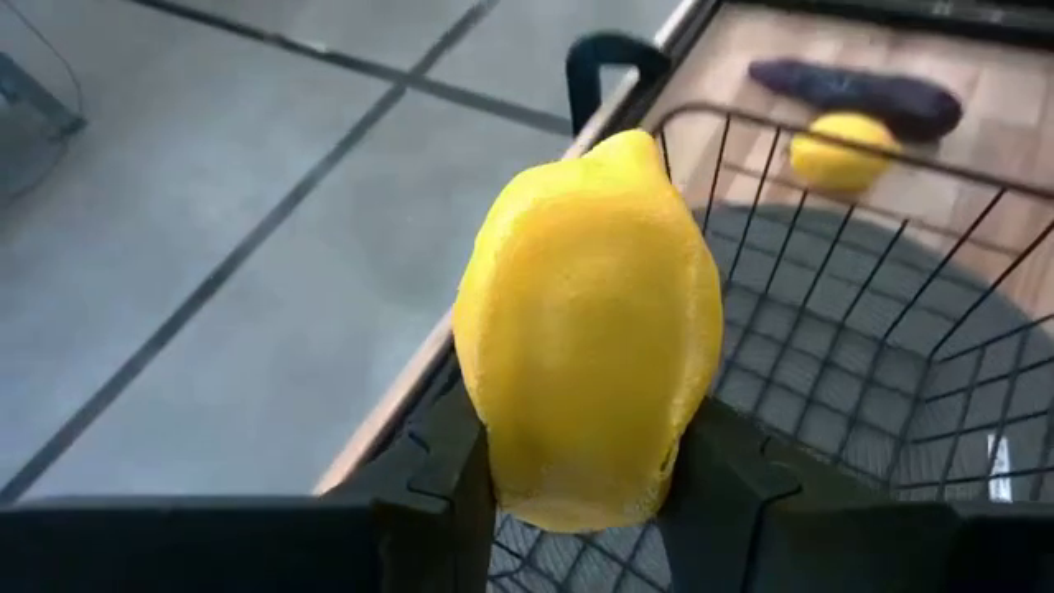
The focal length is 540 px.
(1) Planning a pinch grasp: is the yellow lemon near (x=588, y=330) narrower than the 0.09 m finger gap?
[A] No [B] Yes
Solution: B
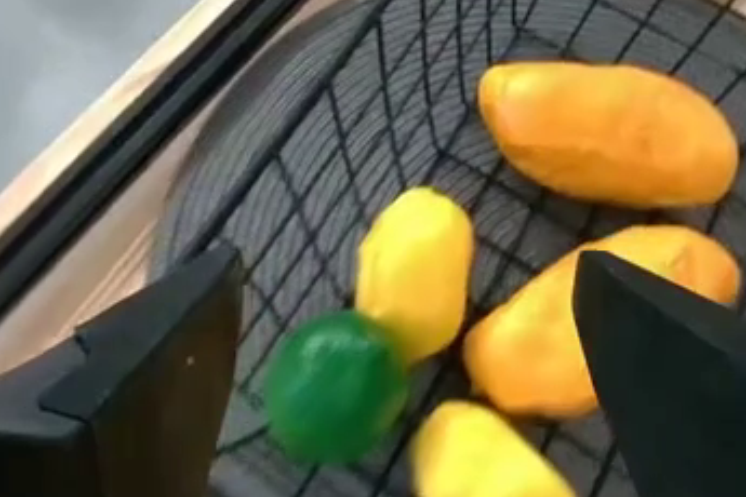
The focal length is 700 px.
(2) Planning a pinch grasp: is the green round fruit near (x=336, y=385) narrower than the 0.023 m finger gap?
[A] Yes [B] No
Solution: B
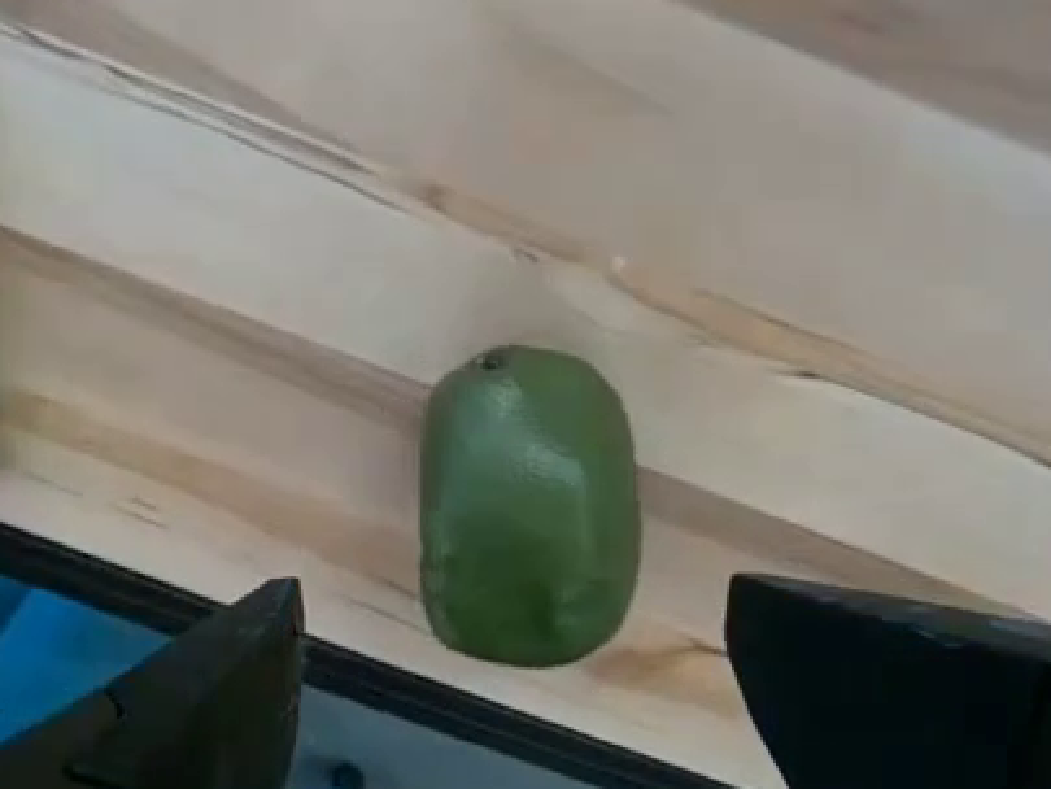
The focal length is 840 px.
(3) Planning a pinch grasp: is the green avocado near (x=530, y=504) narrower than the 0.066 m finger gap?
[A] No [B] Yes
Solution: B
